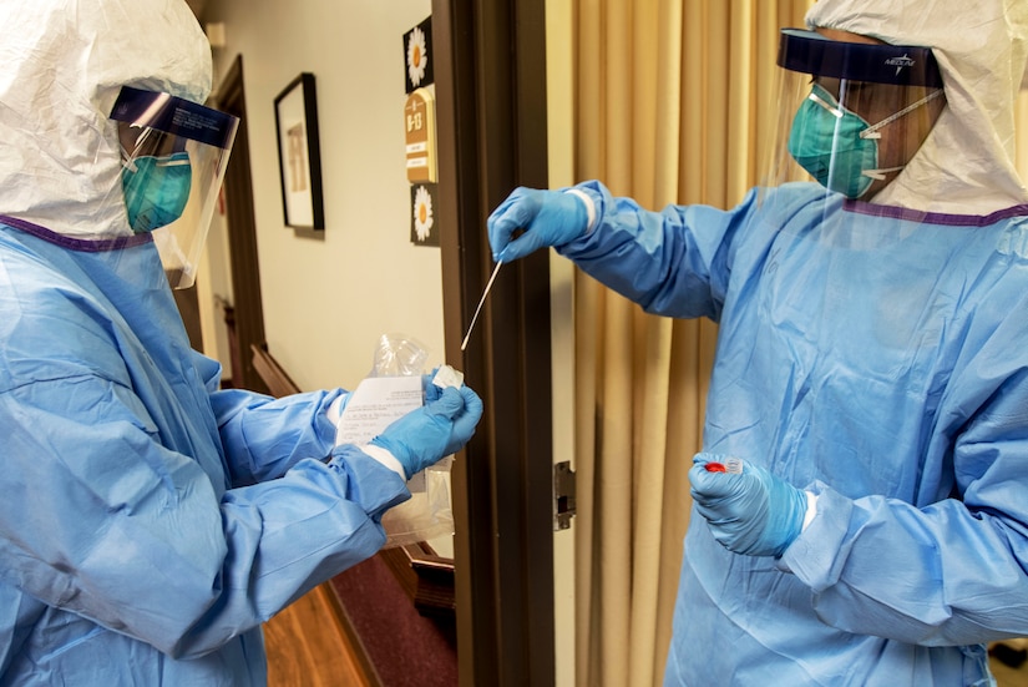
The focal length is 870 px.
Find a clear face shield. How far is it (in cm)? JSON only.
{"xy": [171, 173], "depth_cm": 98.9}
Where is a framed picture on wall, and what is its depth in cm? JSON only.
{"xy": [299, 155], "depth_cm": 230.2}
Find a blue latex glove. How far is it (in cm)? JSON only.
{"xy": [748, 508], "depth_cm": 96.9}
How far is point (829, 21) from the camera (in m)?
1.047
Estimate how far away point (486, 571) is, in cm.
137.0
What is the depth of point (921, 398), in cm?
98.0
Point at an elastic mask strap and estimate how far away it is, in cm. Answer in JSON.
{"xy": [897, 115], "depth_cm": 101.0}
